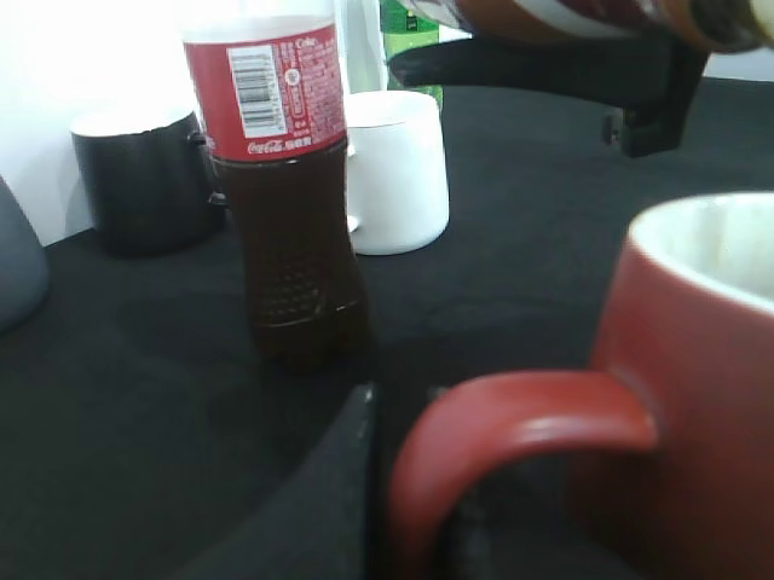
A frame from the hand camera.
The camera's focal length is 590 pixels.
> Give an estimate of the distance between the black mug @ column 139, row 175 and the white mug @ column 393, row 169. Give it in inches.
6.5 inches
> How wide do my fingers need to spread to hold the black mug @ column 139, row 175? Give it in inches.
3.0 inches
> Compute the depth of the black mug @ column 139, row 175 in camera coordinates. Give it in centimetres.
38.3 centimetres
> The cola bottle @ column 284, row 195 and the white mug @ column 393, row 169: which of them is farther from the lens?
the white mug
